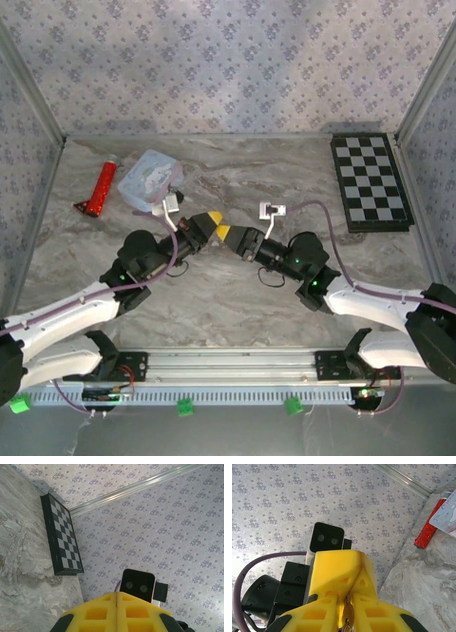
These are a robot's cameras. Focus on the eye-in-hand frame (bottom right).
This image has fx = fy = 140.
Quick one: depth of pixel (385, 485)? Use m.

0.71 m

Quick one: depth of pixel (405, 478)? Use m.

0.71 m

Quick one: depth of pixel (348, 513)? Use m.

0.69 m

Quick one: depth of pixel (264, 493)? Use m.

0.65 m

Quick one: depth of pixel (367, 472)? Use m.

0.70 m

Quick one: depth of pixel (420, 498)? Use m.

0.73 m

